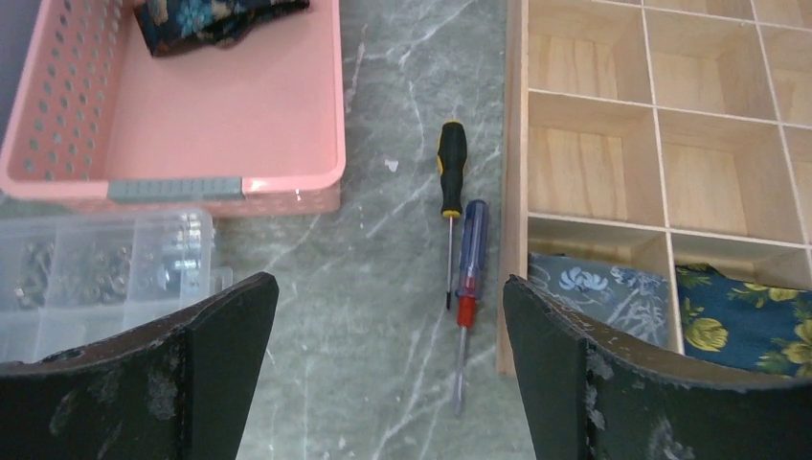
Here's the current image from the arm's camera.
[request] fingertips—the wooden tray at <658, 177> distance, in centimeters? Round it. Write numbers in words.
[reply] Twenty-eight centimetres.
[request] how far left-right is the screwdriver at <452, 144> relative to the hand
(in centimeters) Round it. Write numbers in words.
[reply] Right by four centimetres.
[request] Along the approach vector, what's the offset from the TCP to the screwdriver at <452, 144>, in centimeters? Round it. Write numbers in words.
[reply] Twenty centimetres.
